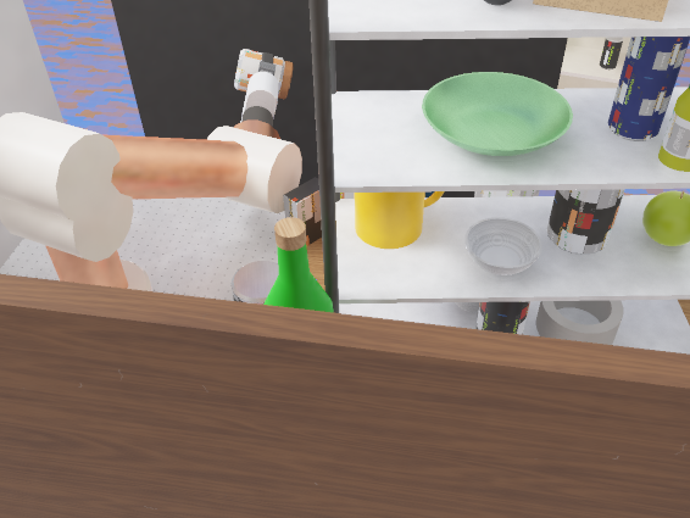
Question: Can you tell me which is farther away, the can at (646, 85) or pixel (538, 308)?
Answer: Pixel (538, 308) sits farther back.

Question: Which is nearest the camera out of pixel (674, 15) and pixel (346, 223)?
Answer: Closer: pixel (674, 15)

Question: how far away is the bowl at (502, 245) from the camera in this shot
Measure in m.
Answer: The bowl at (502, 245) sits about 0.85 metres away.

Question: Is pixel (401, 308) or pixel (424, 267) the nearer one?
Answer: Pixel (424, 267) is closest.

Question: Need depth of pixel (680, 311) from the camera. Measure in m.
Answer: I'd say 0.99 metres.

Question: Give me the range from the camera to pixel (346, 226). Measure in m.
Answer: Pixel (346, 226) sits about 0.89 metres away.

